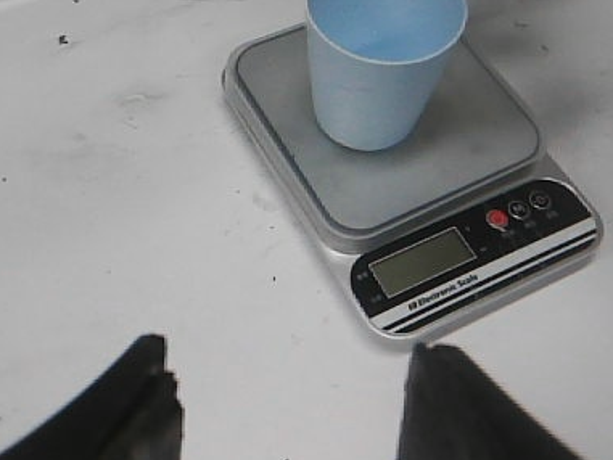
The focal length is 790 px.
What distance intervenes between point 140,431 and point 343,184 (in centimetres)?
32.0

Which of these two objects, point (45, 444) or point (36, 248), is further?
point (36, 248)

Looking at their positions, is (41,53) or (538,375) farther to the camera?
(41,53)

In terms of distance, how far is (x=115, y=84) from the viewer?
19.14 inches

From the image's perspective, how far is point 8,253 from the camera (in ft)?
1.382

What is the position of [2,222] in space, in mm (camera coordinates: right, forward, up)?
(-165, 431, 4)

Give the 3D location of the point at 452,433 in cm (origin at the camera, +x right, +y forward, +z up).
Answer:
(1.9, 10.2, -2.6)

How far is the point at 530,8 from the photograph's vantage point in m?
0.542

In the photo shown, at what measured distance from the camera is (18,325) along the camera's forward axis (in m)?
0.400

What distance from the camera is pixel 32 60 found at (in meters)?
0.493

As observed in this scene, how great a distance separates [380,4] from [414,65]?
0.226ft

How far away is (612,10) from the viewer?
1.788 feet

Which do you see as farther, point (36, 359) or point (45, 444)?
point (36, 359)

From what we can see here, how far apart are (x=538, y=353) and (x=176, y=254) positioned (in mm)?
197

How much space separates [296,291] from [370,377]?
60 mm

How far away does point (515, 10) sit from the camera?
540mm

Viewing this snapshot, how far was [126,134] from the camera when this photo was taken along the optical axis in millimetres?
467

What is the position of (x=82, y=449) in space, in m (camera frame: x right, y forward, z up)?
(-0.024, 0.085, -0.023)

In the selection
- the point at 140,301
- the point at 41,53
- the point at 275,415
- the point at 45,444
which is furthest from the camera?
the point at 41,53

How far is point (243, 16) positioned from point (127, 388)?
17.80 inches

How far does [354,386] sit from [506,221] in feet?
0.397

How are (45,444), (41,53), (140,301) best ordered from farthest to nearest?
(41,53)
(140,301)
(45,444)

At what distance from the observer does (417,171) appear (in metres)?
0.419
